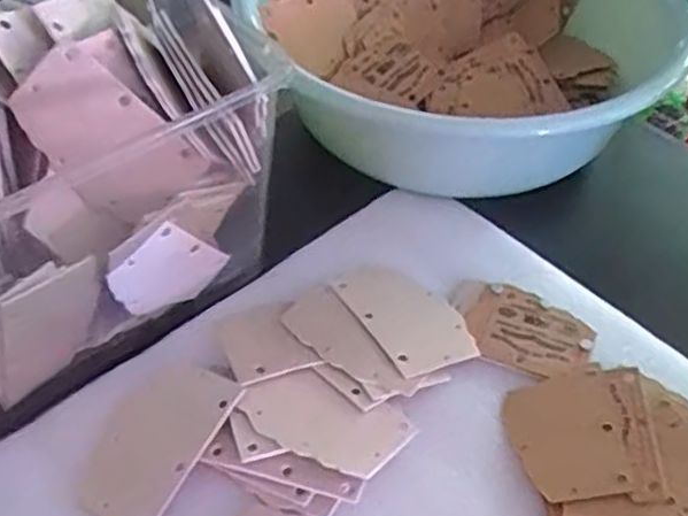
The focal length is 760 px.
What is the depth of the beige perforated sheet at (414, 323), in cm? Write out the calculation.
Opposite edges: (330, 283), (479, 355)
Real span ~ 9.4 cm
Span in pixels = sqrt((479 - 330)**2 + (355 - 283)**2) = 165 px
Distance = focal length * real span / span in pixels = 760 * 9.4 / 165 = 43.3 cm
